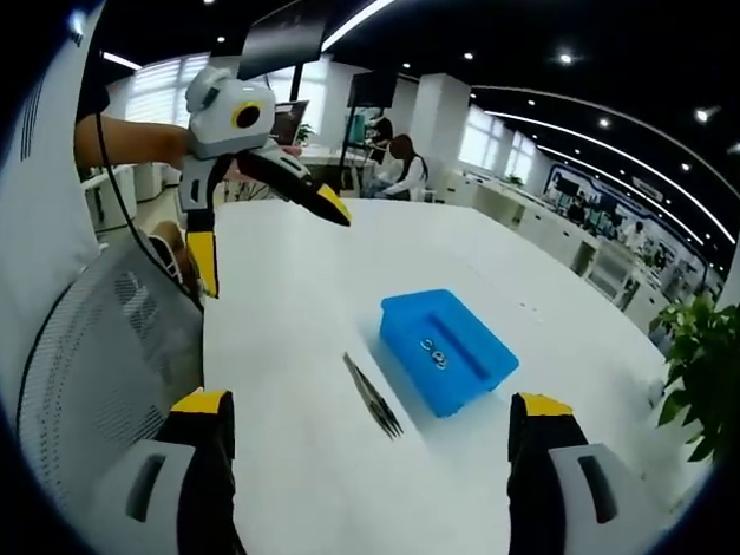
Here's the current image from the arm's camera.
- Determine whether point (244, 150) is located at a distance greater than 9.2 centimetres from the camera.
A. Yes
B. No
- A.
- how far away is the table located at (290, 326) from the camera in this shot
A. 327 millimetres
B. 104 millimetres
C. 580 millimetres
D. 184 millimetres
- A.
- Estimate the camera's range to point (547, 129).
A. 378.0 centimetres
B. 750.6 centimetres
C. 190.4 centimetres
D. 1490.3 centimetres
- A.
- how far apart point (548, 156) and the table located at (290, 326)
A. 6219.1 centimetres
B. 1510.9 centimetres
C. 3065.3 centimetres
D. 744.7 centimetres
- D.
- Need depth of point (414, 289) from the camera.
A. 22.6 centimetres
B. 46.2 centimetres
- B.
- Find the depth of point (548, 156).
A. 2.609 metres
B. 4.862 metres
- B.
